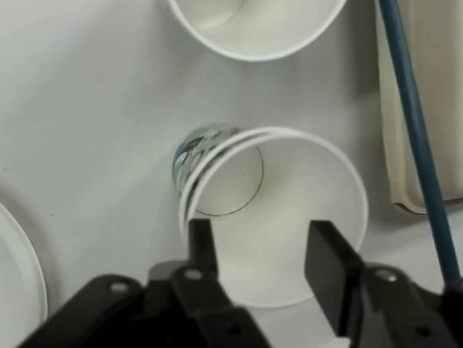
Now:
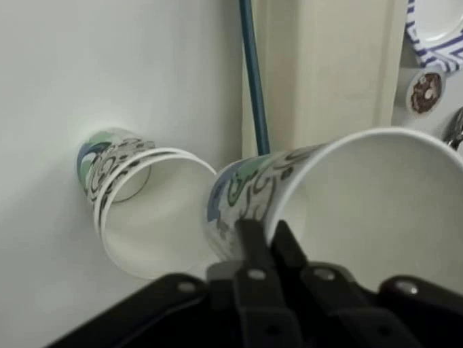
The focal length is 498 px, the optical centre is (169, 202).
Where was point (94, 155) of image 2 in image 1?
[185, 155]
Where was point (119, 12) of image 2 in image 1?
out of view
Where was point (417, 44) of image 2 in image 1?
out of view
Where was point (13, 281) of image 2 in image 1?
hidden
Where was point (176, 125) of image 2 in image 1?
[292, 115]
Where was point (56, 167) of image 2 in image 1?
[148, 175]
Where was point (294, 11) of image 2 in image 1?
out of view
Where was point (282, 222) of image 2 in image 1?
moved
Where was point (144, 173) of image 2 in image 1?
[256, 177]
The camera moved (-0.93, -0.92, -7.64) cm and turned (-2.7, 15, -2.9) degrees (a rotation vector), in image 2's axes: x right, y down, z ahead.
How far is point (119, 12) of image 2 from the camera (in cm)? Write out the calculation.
In image 1: out of view, so can't triangulate
Depth by eye ≈ 38.0 cm
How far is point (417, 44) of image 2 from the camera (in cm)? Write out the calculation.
In image 1: out of view, so can't triangulate
Depth by eye ≈ 46.3 cm
